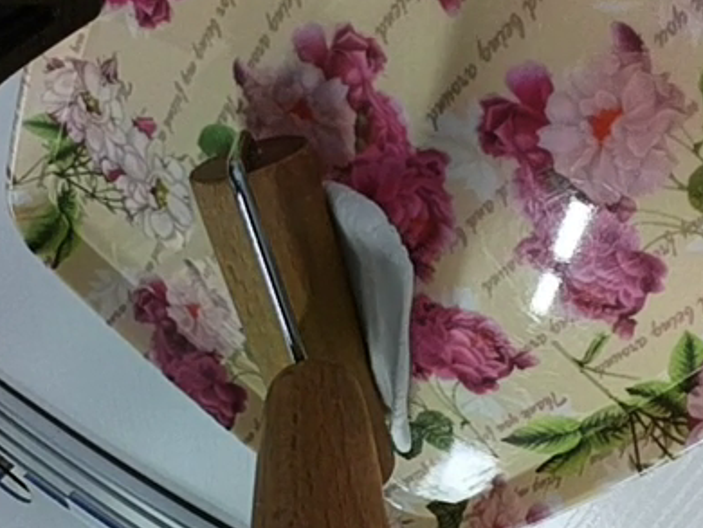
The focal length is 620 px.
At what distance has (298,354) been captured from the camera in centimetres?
13.2

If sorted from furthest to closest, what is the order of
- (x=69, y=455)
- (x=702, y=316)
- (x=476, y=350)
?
1. (x=69, y=455)
2. (x=476, y=350)
3. (x=702, y=316)

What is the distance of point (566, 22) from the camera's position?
0.109 meters

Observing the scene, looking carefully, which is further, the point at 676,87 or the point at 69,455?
the point at 69,455

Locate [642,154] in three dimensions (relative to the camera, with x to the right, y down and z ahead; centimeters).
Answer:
(5.8, -2.3, 11.5)

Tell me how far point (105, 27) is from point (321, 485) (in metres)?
0.133

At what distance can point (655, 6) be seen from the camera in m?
0.099

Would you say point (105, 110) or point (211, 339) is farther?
point (211, 339)

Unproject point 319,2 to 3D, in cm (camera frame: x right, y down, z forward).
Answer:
(-0.7, -5.7, 12.7)

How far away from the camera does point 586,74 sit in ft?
0.369

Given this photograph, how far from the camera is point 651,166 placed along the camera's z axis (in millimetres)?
115

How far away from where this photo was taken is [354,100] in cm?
13.7

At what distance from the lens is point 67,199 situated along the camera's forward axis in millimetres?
203

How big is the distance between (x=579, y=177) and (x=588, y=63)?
24 mm

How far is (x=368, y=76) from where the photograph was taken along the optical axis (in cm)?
13.2

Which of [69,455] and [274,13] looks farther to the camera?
[69,455]

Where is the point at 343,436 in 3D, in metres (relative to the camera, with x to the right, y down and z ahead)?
(-0.001, 0.031, 0.107)

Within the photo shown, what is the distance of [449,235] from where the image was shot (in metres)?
0.144

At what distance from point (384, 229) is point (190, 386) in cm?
11.1

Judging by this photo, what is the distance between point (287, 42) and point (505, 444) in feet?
0.416

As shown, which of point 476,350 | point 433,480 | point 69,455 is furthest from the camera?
point 69,455

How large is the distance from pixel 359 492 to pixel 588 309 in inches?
2.90
